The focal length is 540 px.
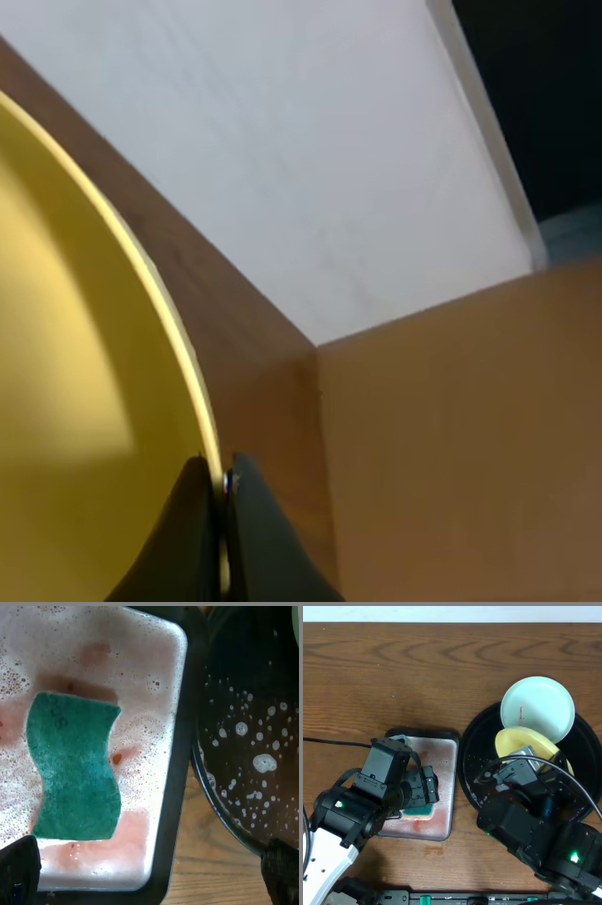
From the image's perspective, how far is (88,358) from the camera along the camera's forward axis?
0.352ft

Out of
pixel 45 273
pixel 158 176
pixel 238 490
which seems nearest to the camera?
pixel 238 490

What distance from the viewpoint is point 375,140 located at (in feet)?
2.238

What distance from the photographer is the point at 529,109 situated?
0.695 m

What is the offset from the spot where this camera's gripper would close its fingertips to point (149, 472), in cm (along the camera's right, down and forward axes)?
(-1.4, 0.1, 1.5)

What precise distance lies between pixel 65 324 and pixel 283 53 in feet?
1.775

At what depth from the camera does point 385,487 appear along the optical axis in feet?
2.613

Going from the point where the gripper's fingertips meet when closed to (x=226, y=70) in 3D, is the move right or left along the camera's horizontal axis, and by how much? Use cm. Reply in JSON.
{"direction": "left", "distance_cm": 6.5}

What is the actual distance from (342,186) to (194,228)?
20.7 centimetres

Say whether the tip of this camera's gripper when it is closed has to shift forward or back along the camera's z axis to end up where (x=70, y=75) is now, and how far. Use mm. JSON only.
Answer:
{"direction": "forward", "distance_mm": 461}

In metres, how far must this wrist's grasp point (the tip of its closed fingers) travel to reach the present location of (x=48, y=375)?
0.045

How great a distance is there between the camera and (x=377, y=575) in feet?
2.414

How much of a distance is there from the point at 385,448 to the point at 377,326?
21.5 centimetres

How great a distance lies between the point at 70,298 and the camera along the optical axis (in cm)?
10.5

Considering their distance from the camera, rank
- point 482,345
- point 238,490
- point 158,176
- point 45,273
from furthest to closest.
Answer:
1. point 482,345
2. point 158,176
3. point 45,273
4. point 238,490

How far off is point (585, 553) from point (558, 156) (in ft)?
1.561

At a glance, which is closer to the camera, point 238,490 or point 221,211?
point 238,490

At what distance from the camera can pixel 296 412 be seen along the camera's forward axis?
0.828m

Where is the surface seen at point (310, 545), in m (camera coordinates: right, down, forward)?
(0.009, 0.316, 0.711)

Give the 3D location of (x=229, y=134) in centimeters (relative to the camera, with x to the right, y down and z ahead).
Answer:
(-8.6, -20.0, 64.5)

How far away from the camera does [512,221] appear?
32.13 inches

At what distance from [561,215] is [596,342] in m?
0.184

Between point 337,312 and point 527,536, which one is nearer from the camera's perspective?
point 527,536

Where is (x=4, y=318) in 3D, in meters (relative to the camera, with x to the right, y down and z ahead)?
(-0.065, 0.004, 0.110)

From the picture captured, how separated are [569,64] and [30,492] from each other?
0.719m

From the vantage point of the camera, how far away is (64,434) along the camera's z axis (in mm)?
111
